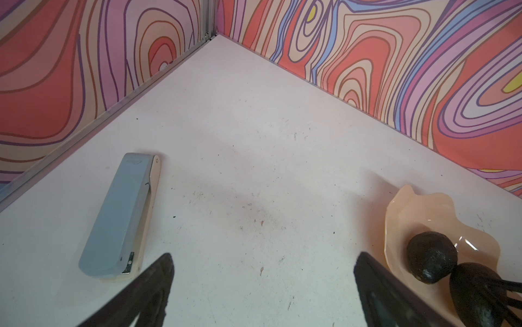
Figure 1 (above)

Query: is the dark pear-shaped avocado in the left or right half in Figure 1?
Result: Right.
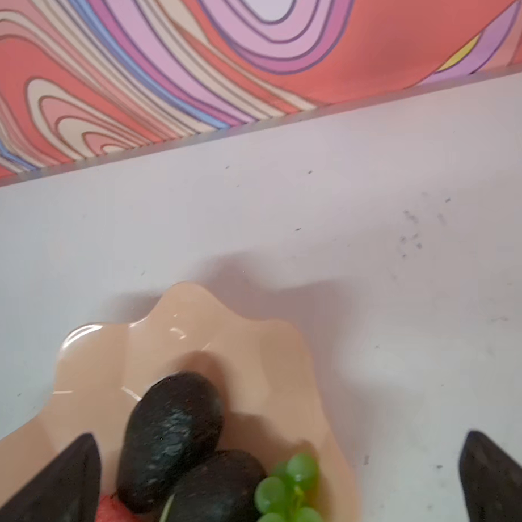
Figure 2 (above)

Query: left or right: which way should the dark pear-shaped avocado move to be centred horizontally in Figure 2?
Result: Right.
